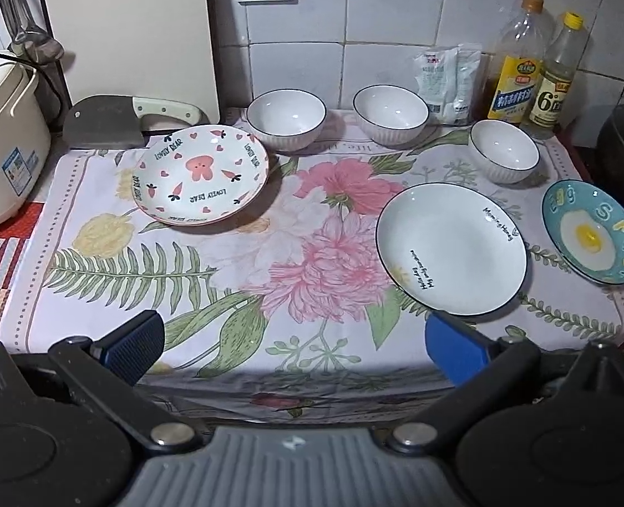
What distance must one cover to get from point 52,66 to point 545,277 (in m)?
0.808

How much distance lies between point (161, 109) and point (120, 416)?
60.8 cm

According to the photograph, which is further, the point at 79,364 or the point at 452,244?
the point at 452,244

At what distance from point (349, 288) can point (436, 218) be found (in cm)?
15.7

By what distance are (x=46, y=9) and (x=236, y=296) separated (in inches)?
20.38

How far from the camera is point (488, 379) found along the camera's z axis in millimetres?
79

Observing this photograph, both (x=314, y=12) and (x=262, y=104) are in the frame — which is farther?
(x=262, y=104)

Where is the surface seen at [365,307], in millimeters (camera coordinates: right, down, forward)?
(62, 62, 476)

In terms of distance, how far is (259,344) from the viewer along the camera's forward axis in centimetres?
44.6

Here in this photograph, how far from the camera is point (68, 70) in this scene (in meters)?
0.533

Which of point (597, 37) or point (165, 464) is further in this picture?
point (597, 37)

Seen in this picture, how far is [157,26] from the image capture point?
0.502 m

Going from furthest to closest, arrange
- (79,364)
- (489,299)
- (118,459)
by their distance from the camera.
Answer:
(489,299) → (79,364) → (118,459)

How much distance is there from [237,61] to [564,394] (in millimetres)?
654

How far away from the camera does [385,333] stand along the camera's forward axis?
1.503 ft

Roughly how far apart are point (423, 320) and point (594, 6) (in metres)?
0.608

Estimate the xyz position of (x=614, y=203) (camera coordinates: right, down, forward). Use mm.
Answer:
(500, -70, 545)

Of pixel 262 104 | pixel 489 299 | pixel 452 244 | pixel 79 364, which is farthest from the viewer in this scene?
pixel 262 104

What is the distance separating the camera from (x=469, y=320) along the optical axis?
0.464 metres

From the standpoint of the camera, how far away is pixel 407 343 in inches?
17.73

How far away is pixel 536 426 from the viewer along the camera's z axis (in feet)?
0.197

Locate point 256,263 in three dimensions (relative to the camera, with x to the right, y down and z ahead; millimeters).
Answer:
(-68, 13, 506)

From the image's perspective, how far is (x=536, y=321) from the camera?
1.522 ft
